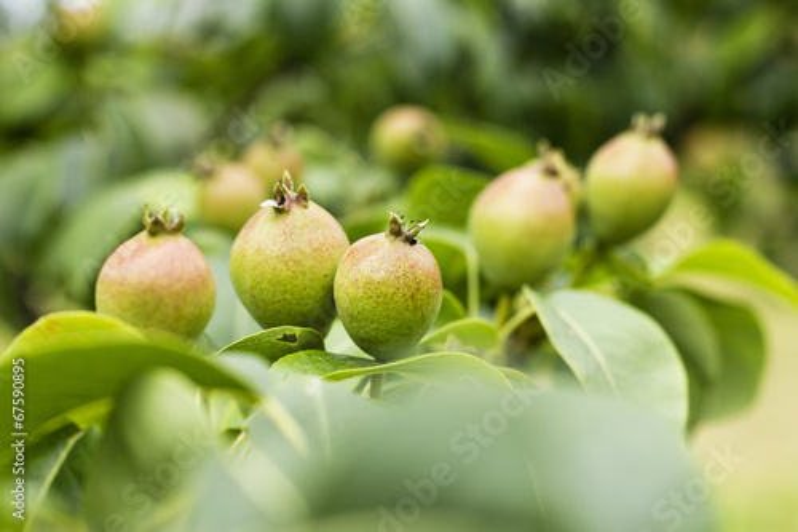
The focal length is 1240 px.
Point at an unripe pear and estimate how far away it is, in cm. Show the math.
Location: (288, 261)
Edge pixels: (286, 325), (289, 176)
Apparent size = √((289 − 286)² + (325 − 176)²) = 149 px
True size ≈ 3.7 cm
Depth = focal length × true size ÷ apparent size = 1240 × 3.7 ÷ 149 = 30.8 cm
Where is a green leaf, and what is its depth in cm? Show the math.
Location: (433, 369)
Edge pixels: (326, 374), (500, 371)
Apparent size = √((500 − 326)² + (374 − 371)²) = 174 px
True size ≈ 3.9 cm
Depth = focal length × true size ÷ apparent size = 1240 × 3.9 ÷ 174 = 27.8 cm
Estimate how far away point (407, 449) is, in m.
0.219
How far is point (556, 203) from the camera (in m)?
0.382
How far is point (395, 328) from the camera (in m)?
0.294
